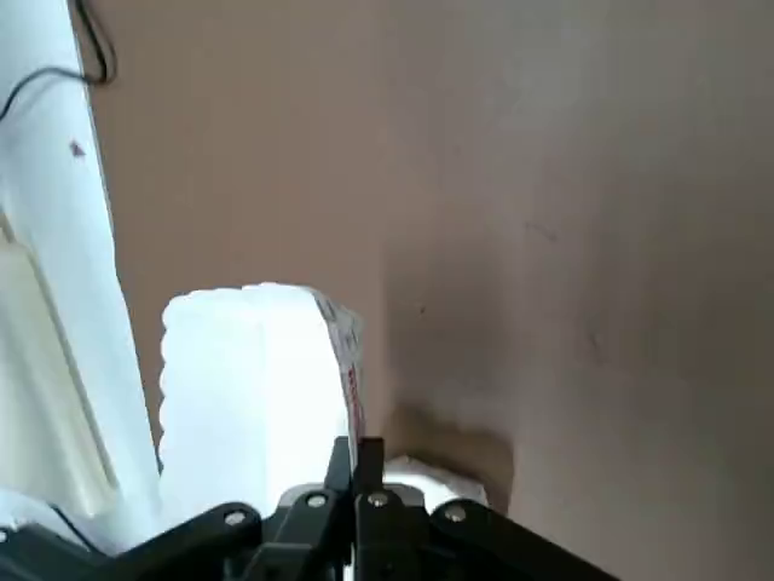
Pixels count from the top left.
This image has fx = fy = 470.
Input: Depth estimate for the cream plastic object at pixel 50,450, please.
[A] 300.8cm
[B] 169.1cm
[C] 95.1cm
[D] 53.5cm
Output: D
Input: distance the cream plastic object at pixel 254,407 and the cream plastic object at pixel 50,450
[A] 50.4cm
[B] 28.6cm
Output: A
